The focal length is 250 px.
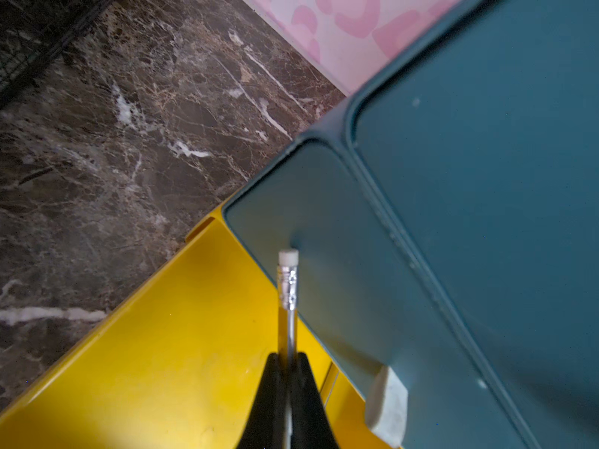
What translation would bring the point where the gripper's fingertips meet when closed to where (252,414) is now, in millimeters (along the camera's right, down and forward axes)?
(-8, -5, -31)

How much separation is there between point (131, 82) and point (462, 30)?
0.214m

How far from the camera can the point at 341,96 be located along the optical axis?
0.328 m

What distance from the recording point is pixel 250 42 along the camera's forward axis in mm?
254

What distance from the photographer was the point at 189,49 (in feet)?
0.693

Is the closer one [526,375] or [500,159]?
[500,159]

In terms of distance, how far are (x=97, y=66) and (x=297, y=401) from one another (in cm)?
22.5

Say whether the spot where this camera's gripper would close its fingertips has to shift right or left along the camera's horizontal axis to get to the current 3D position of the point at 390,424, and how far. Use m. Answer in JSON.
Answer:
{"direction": "right", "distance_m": 0.038}

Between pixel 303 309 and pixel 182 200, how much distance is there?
124 mm

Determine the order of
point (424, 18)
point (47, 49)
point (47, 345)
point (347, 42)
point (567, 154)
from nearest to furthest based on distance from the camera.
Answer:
point (567, 154)
point (47, 345)
point (47, 49)
point (424, 18)
point (347, 42)

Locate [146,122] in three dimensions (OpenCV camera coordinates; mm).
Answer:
(-112, -70, 178)

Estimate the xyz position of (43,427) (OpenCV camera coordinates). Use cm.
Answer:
(-12.6, 9.3, 11.7)

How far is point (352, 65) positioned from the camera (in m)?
0.310

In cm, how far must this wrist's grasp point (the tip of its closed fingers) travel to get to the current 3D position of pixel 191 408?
10.4

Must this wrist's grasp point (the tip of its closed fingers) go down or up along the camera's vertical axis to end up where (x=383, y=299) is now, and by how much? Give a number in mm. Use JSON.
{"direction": "up", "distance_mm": 29}

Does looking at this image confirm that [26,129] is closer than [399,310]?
No

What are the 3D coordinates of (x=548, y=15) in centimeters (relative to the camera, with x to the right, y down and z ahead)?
(3.3, -2.6, 3.5)

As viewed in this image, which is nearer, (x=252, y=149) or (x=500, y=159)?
(x=500, y=159)

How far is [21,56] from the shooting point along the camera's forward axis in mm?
143

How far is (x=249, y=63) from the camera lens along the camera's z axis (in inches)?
9.71

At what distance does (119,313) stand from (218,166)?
0.119 meters

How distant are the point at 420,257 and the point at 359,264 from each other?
18 millimetres

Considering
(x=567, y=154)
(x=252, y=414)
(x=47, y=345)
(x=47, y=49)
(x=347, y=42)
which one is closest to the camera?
(x=567, y=154)

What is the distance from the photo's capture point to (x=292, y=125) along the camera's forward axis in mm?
264

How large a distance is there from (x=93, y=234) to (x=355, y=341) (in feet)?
0.522

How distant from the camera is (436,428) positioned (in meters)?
0.106

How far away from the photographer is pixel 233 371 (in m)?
0.173
